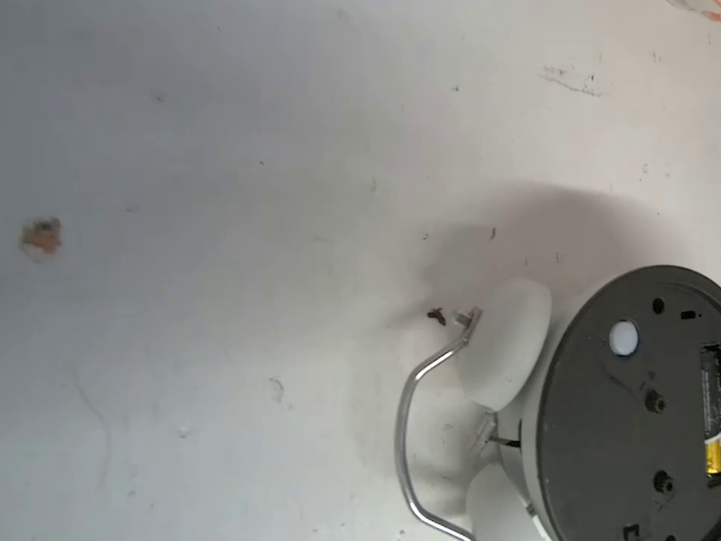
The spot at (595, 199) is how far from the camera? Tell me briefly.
Around 8.9 in.
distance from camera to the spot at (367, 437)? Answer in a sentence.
It's 7.9 in away.
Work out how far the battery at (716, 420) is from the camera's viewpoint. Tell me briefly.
Maybe 6.7 in.
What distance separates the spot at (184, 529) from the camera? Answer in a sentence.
That's 7.5 in.
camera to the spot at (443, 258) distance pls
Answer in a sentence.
It's about 8.3 in away.
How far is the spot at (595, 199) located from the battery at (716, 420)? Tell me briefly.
Roughly 4.4 in in a straight line.
